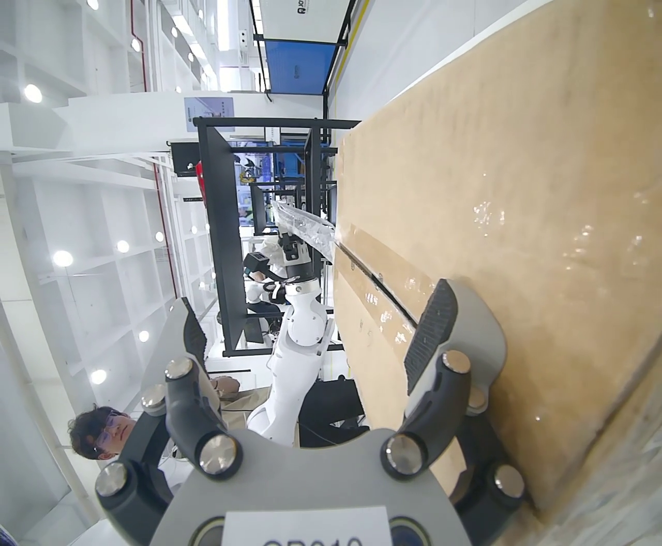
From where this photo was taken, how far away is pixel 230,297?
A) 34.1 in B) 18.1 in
A) 34.1 in

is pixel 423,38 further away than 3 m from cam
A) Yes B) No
B) No

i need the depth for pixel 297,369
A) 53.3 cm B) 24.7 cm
A) 53.3 cm

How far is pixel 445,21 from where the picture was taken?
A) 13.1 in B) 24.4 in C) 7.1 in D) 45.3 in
D) 45.3 in

